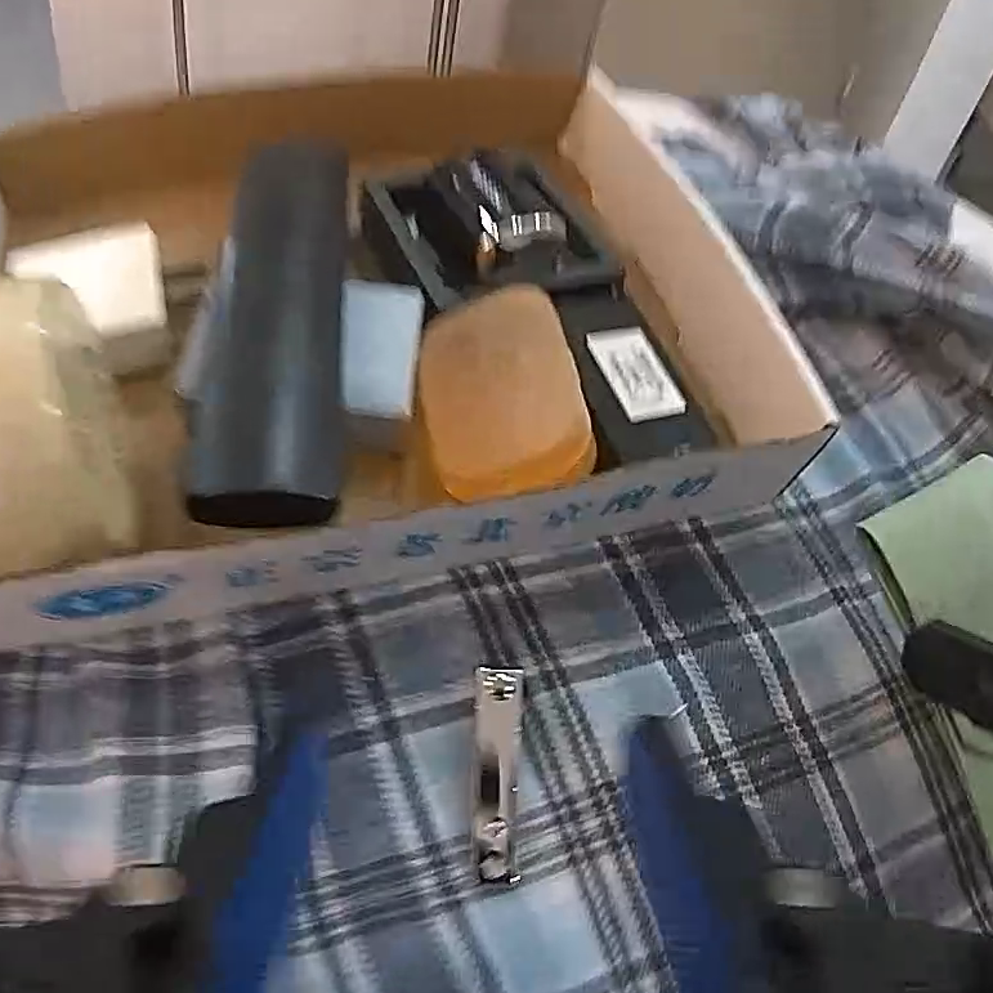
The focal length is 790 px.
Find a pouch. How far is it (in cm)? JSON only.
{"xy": [976, 577], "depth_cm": 17.8}
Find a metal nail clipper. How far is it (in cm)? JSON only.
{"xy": [496, 770], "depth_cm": 17.4}
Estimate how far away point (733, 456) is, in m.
0.194
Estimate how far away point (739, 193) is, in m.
0.294
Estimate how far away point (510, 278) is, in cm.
23.4
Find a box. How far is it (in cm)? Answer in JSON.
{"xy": [371, 551], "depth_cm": 17.8}
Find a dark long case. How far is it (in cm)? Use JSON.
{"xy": [274, 332], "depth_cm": 19.2}
